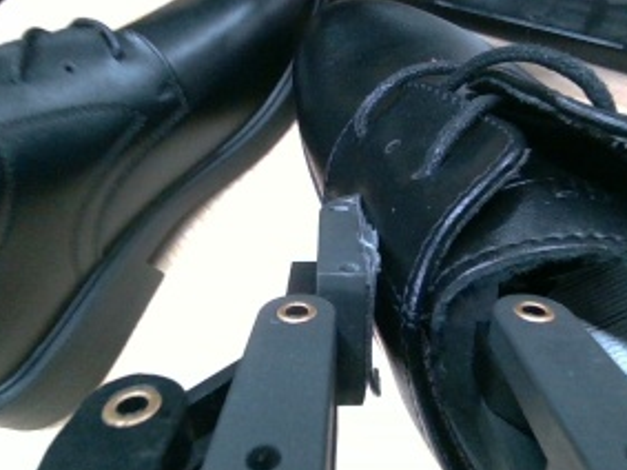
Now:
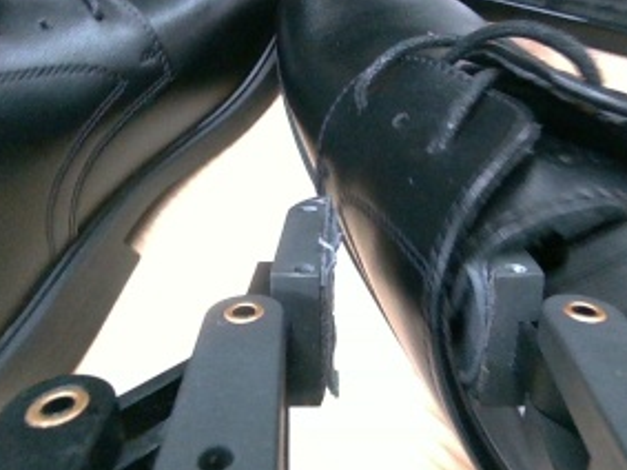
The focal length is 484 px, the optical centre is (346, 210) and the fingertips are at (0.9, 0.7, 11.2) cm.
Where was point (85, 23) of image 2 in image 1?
[106, 63]
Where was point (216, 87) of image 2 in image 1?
[234, 113]
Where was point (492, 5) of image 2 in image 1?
[521, 30]
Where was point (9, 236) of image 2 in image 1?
[38, 262]
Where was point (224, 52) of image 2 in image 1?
[242, 81]
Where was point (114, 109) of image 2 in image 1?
[133, 142]
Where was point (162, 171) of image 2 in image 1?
[183, 195]
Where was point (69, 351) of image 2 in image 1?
[97, 363]
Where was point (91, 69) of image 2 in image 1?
[111, 107]
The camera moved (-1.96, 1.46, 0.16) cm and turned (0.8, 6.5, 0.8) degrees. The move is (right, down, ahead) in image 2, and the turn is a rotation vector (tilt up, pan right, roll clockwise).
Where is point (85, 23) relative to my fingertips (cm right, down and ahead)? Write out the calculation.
Same point in image 1: (106, 63)
Lens distortion: small
Without the rotation = (106, 63) rotated by (-0.8, -6.5, -0.8) degrees = (32, 65)
Shift in x = 32 - 85 = -53 px
Pixels from centre = 32 - 346 = -314 px
Depth = (focal length · move right - pixels from centre · move ahead) / shift = (484 · (-1.96) - (-314) · 0.16) / (-53) = (-948.64 - (-50.24)) / (-53) = -898.4 / (-53) = 17.0 cm
Right of the camera = (x - centre x) · depth / focal length = (85 - 346) · 17.0 / 484 = -9.2 cm
Down from the camera = (y - centre y) · depth / focal length = (23 - 210) · 17.0 / 484 = -6.6 cm
From the fingertips = (right, down, depth) - fingertips = (-9.2, -6.6, 17.0) - (0.9, 0.7, 11.2) = (-10.1, -7.3, 5.8) cm
Between the fingers? no
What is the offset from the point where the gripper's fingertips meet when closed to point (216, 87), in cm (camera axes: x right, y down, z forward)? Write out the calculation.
Same point in image 1: (234, 113)
Lens distortion: small
Without the rotation = (234, 113) rotated by (-0.8, -6.5, -0.8) degrees = (173, 119)
Shift in x = 173 - 216 = -43 px
Pixels from centre = 173 - 346 = -173 px
Depth = (focal length · move right - pixels from centre · move ahead) / shift = (484 · (-1.96) - (-173) · 0.16) / (-43) = (-948.64 - (-27.68)) / (-43) = -920.96 / (-43) = 21.4 cm
Right of the camera = (x - centre x) · depth / focal length = (216 - 346) · 21.4 / 484 = -5.7 cm
Down from the camera = (y - centre y) · depth / focal length = (87 - 210) · 21.4 / 484 = -5.4 cm
From the fingertips = (right, down, depth) - fingertips = (-5.7, -5.4, 21.4) - (0.9, 0.7, 11.2) = (-6.6, -6.1, 10.2) cm
Between the fingers? no
